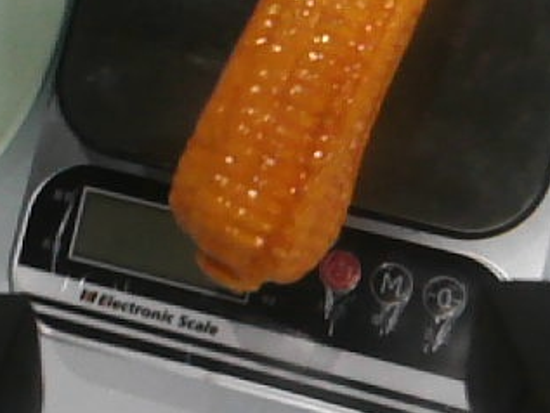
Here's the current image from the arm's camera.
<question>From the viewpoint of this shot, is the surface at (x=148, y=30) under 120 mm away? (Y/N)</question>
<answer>N</answer>
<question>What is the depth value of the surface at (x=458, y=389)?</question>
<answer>Approximately 242 mm.</answer>
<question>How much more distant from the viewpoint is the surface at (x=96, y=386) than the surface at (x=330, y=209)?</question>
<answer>Roughly 78 mm farther from the camera.</answer>
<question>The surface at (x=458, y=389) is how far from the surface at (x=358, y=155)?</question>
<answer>Estimated: 81 mm.</answer>
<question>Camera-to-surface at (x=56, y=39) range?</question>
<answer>About 238 mm.</answer>
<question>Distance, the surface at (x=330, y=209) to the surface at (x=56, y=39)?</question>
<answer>About 98 mm.</answer>
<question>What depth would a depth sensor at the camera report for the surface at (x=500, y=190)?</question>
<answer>The camera is 226 mm from the surface at (x=500, y=190).</answer>
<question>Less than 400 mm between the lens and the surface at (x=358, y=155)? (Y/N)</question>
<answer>Y</answer>
